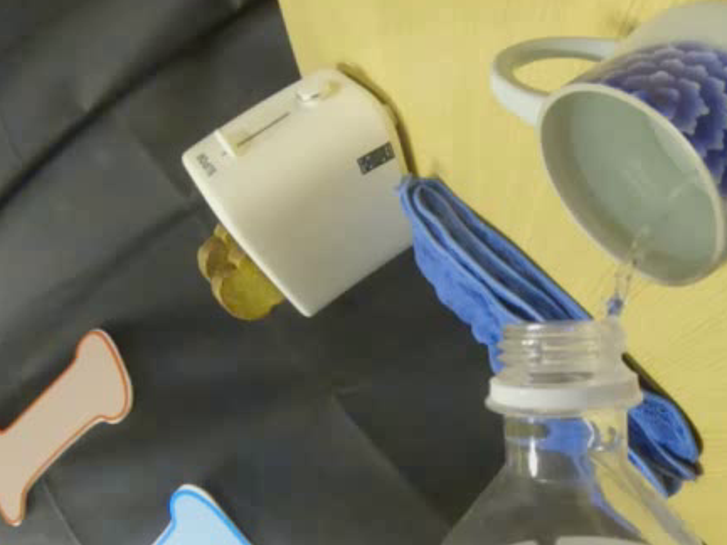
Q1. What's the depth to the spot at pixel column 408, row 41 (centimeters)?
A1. About 36.6 cm.

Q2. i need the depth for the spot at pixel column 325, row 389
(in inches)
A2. Approximately 22.3 in.

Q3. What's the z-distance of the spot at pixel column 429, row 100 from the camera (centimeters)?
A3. I'd estimate 39.5 cm.

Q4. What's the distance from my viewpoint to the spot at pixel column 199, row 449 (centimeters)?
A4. Looks like 56.6 cm.

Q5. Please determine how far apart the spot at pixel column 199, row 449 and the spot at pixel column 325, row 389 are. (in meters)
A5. Somewhere around 0.170 m.

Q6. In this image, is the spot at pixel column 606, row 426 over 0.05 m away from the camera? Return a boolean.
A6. True

